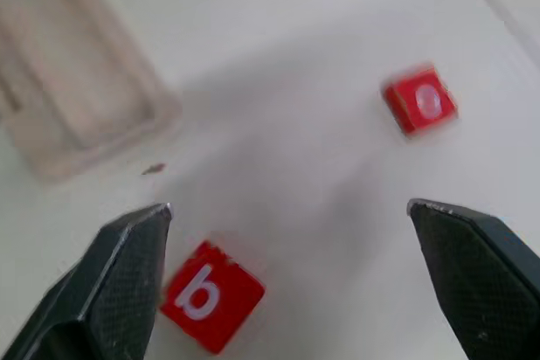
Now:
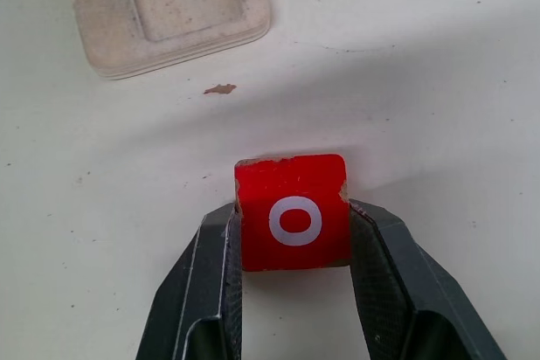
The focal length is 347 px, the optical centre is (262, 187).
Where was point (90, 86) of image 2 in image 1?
[36, 195]
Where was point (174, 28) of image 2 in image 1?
[100, 134]
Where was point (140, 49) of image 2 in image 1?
[75, 157]
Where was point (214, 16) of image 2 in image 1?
[131, 118]
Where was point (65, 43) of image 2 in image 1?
[2, 164]
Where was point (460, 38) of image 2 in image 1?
[312, 99]
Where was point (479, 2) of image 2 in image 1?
[317, 72]
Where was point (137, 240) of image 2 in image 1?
hidden
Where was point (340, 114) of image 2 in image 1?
[245, 172]
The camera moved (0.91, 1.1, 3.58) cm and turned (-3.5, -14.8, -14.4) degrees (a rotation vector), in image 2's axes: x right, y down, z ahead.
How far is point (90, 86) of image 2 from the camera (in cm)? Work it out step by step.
In image 1: (36, 195)
Lens distortion: small
Corrected for the turn = (36, 195) rotated by (3.5, 14.8, 14.4) degrees = (153, 134)
Shift in x = 153 - 90 = 63 px
Pixels from centre = 153 - 262 = -109 px
Depth = (focal length * move right - pixels from centre * move ahead) / shift = (347 * 0.91 - (-109) * 3.58) / 63 = (315.77 - (-390.22)) / 63 = 705.99 / 63 = 11.2 cm
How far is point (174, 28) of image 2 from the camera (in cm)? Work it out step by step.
In image 1: (100, 134)
Lens distortion: small
Corrected for the turn = (100, 134) rotated by (3.5, 14.8, 14.4) degrees = (216, 91)
Shift in y = 91 - 28 = 63 px
Pixels from centre = 91 - 187 = -96 px
Depth = (focal length * move down - pixels from centre * move ahead) / shift = (347 * 1.1 - (-96) * 3.58) / 63 = (381.7 - (-343.68)) / 63 = 725.38 / 63 = 11.5 cm
